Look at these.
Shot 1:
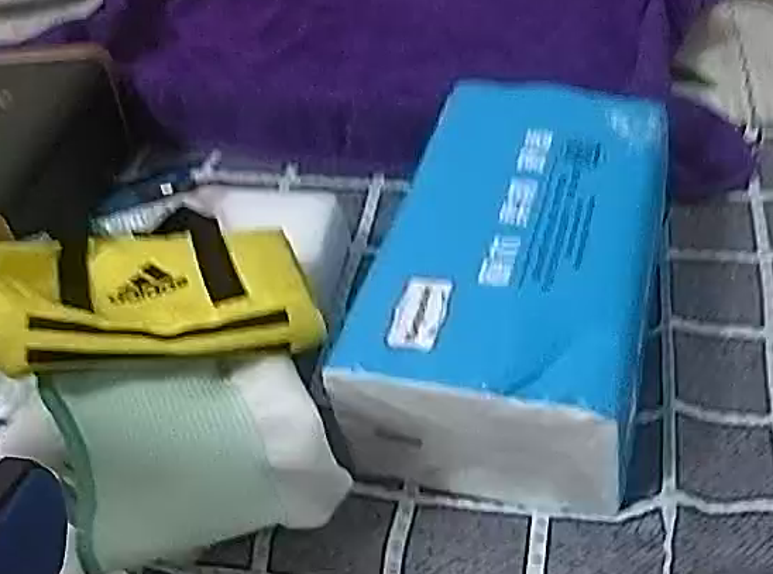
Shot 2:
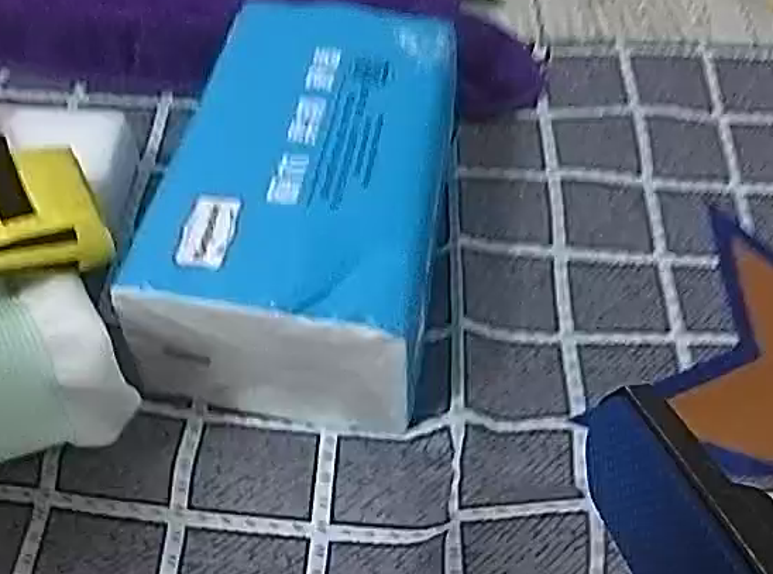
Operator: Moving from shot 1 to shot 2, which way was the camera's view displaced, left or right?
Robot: right
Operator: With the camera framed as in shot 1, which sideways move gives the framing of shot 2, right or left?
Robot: right
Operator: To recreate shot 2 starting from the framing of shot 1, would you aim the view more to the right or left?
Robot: right
